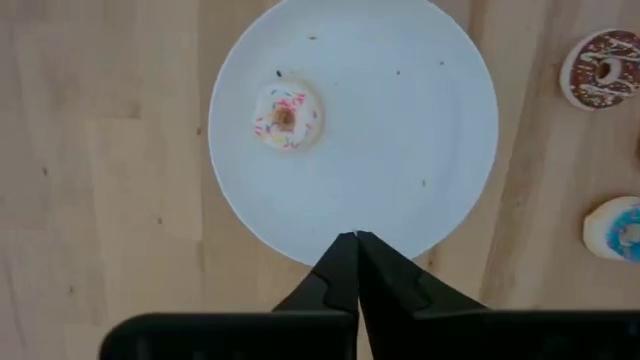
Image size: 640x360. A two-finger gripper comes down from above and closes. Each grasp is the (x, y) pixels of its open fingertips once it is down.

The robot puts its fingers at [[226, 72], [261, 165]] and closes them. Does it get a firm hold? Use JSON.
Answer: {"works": false, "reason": "slips"}

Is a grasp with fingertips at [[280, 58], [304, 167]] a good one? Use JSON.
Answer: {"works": true}

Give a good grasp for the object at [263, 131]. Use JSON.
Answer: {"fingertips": [[271, 67], [307, 161]]}

